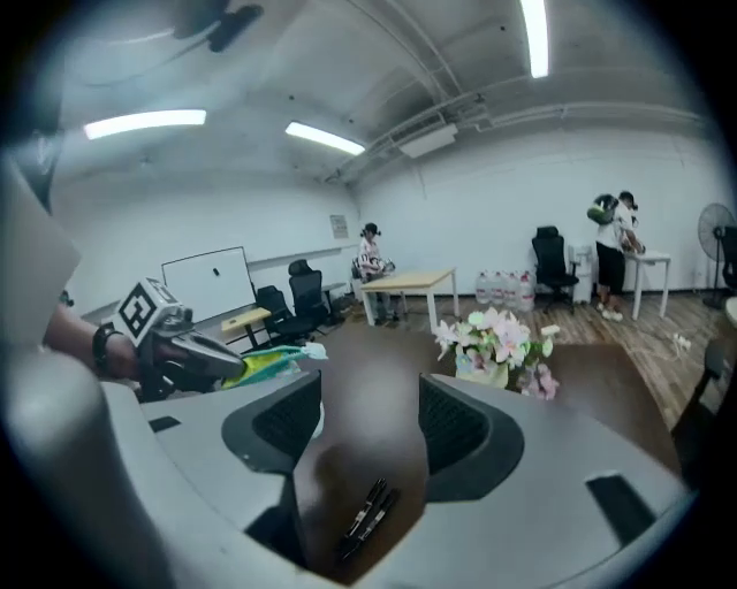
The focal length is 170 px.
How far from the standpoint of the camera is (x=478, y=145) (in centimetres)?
213.7

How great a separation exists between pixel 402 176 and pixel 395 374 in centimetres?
386.7

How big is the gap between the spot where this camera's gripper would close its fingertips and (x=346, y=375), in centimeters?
48.4

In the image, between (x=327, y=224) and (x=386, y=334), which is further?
(x=327, y=224)

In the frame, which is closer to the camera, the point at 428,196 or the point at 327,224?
the point at 428,196

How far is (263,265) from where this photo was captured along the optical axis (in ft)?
9.165

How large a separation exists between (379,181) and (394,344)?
4.008m

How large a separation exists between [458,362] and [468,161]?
11.446 ft

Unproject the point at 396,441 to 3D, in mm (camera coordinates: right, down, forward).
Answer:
(56, 299, 280)

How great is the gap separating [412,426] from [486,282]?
2.947 metres

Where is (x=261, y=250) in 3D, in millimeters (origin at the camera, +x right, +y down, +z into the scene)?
(-1857, -711, 2712)

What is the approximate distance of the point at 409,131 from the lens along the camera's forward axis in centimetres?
212.0

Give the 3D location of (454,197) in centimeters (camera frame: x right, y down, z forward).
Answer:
(153.9, -168.9, 272.5)

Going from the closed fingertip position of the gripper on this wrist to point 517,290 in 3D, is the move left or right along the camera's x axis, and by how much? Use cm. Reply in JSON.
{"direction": "right", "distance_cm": 211.5}

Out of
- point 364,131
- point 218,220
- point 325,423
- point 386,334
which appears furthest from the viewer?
point 364,131

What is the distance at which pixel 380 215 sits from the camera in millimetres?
3852

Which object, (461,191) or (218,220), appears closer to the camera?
(218,220)

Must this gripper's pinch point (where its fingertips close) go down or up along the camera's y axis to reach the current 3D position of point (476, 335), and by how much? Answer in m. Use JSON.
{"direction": "down", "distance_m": 0.039}

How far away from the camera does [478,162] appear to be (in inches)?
88.66

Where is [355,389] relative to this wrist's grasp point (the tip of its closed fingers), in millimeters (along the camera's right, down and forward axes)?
(-32, 231, 354)

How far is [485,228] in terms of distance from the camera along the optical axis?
2.538 metres

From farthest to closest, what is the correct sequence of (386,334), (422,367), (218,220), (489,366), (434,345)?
(218,220)
(386,334)
(434,345)
(422,367)
(489,366)

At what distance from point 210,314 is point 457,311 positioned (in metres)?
3.648

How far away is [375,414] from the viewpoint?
357mm

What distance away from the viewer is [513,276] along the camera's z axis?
2162 mm

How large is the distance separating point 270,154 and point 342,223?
2.115 meters

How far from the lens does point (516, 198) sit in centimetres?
205.5
